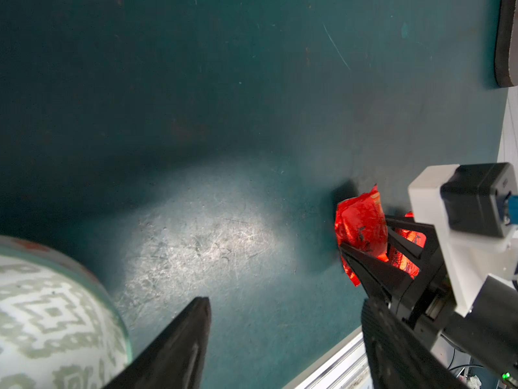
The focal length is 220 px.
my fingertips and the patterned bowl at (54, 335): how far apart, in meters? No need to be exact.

0.12 m, roughly.

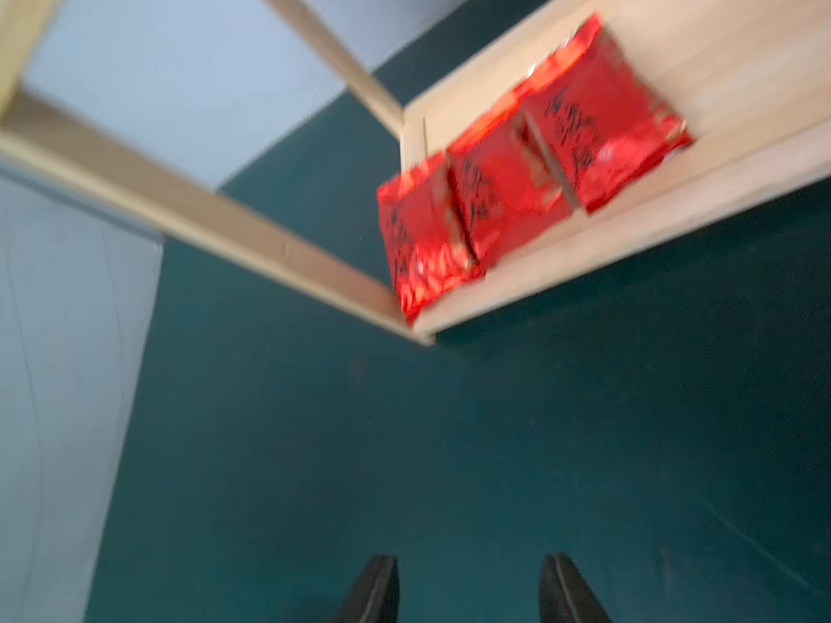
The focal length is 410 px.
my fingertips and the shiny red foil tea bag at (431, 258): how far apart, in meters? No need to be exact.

0.18 m, roughly.

